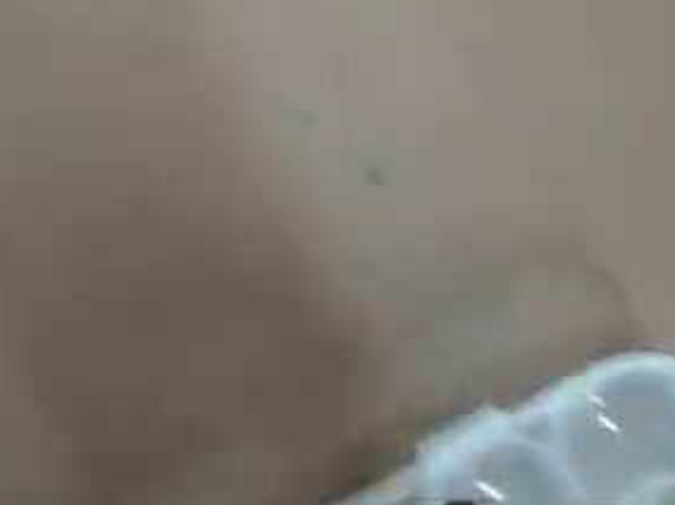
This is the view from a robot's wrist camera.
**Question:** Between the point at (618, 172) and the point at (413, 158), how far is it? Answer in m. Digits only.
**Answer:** 0.071

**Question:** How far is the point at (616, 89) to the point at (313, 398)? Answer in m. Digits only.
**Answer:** 0.149

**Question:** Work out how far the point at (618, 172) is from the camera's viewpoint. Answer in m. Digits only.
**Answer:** 0.326

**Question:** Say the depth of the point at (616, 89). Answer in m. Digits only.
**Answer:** 0.321

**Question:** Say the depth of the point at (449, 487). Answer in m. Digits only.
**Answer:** 0.320

